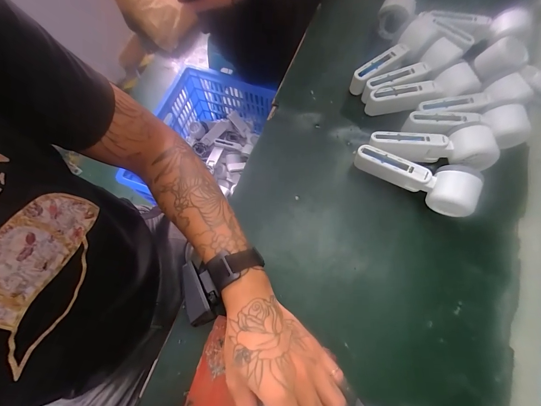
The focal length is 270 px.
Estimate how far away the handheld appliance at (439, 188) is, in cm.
37.9
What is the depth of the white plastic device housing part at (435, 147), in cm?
39.1
